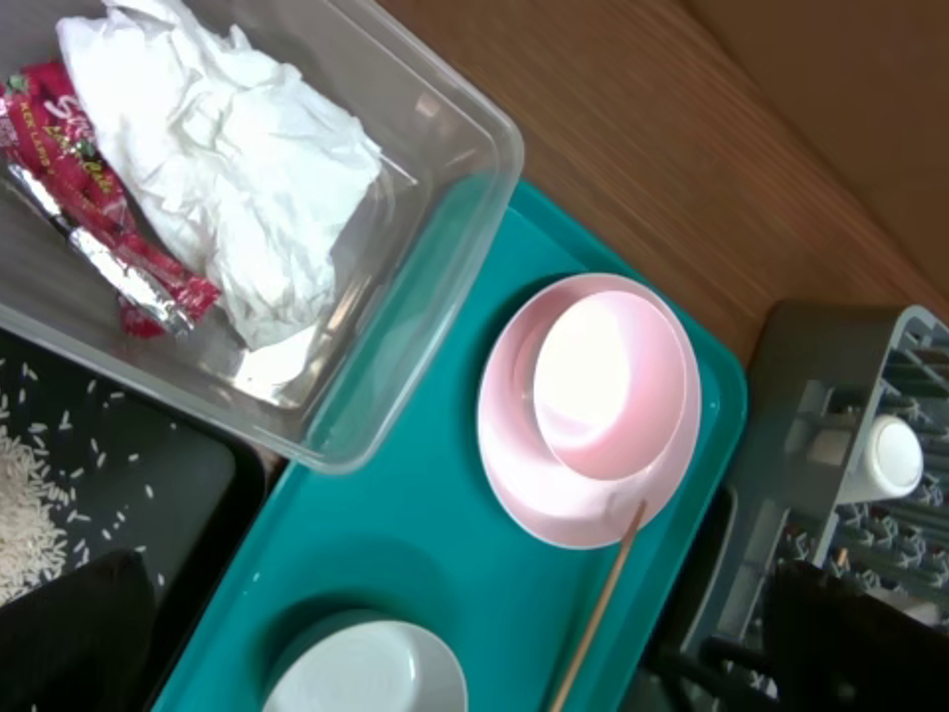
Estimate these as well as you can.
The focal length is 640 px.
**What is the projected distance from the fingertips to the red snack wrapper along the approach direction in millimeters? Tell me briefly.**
Roughly 219 mm ahead of the tips.

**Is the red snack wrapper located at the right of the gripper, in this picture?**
no

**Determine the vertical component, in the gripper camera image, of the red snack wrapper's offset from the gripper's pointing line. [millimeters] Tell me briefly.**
49 mm up relative to the gripper axis.

